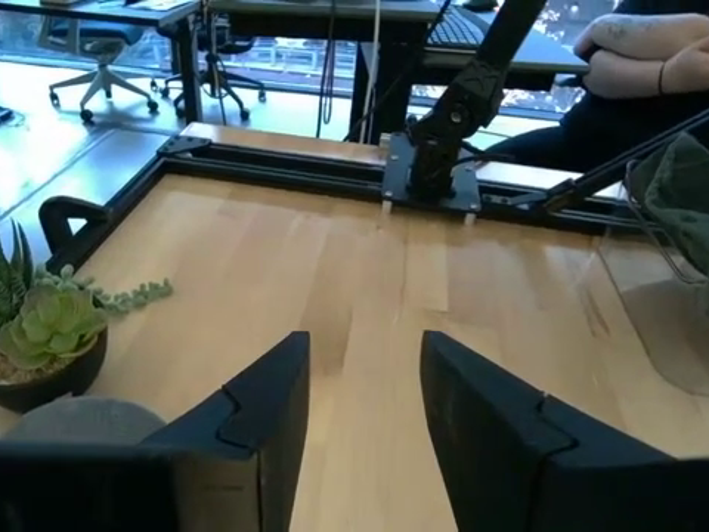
Q: How far is the hat at pixel 74,421 away from the succulent at pixel 24,319?
A: 8.1 cm
Q: How far off is the surface at 9,161 from the surface at 21,27?
A: 151.5 cm
Q: Does the succulent at pixel 24,319 fall at a range of less than 10 cm from the camera? Yes or no?
A: no
Q: For this photo, is the surface at 454,74 or the hat at pixel 74,421 closer to the camera?
A: the hat at pixel 74,421
Q: Can you tell how much farther the camera is from the surface at 705,387 than from the surface at 105,455?
A: 40.9 cm
Q: What's the camera's distance to the surface at 21,27?
A: 309.4 cm
Q: Tell me the depth offset from the surface at 111,219 to the surface at 9,161.
A: 172.7 cm
